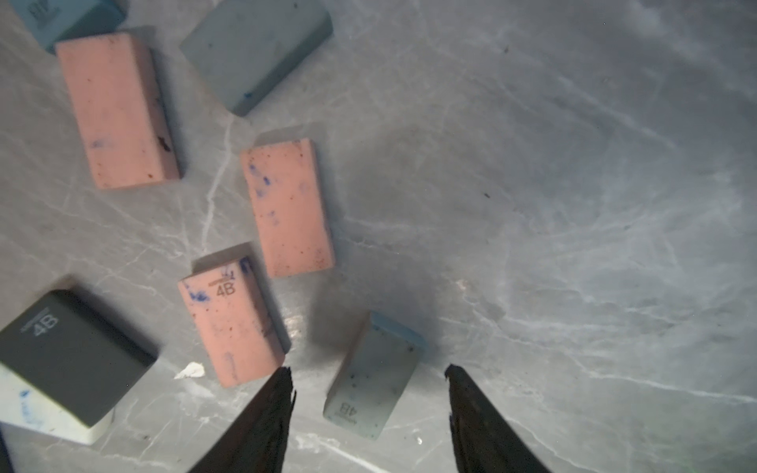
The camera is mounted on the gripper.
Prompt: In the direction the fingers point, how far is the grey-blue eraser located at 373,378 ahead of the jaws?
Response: 0.8 centimeters

